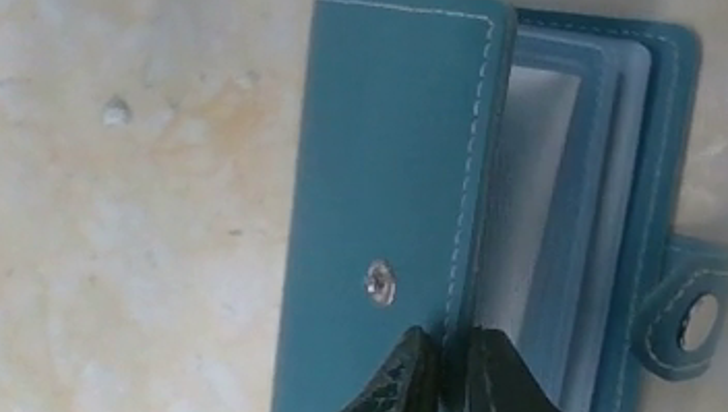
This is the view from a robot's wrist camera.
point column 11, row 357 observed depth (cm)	27.3
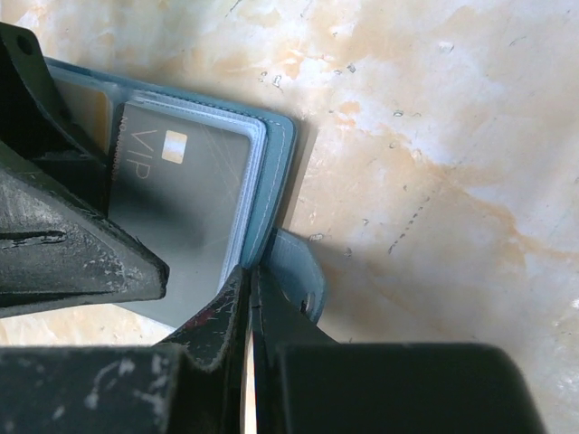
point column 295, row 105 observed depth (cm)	14.1
